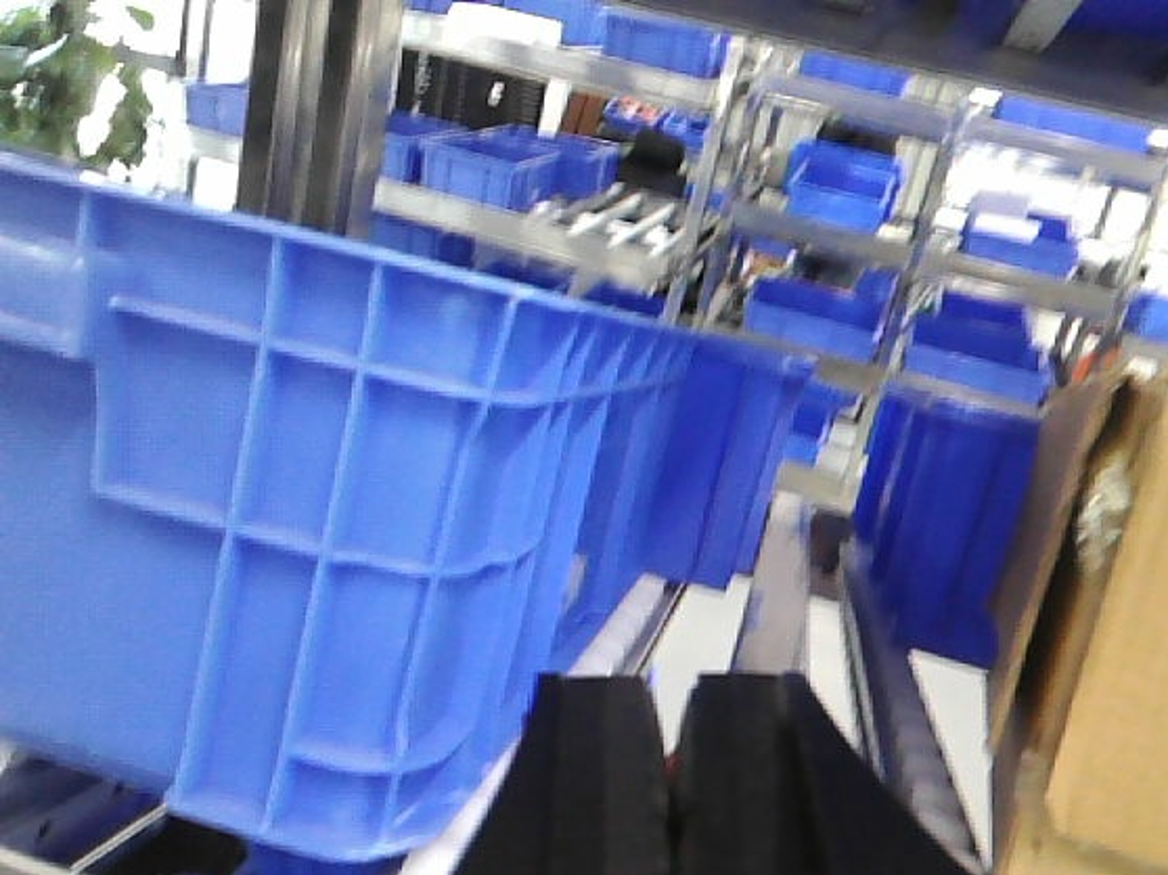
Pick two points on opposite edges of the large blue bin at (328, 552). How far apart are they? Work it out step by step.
Physical size ~ 16.3 cm
Endpoints: (253, 839), (406, 258)
Size in pixels = sqrt((406 - 253)**2 + (839 - 258)**2) = 601 px
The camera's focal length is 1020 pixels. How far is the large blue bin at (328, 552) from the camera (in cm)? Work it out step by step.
Distance from the camera = focal length * physical size / size in pixels = 1020 * 16.3 / 601 = 27.7 cm
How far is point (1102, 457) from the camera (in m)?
0.383
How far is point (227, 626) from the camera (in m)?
0.282
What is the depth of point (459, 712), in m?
0.319
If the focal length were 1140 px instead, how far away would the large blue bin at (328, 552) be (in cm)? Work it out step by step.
Distance from the camera = focal length * physical size / size in pixels = 1140 * 16.3 / 601 = 30.9 cm
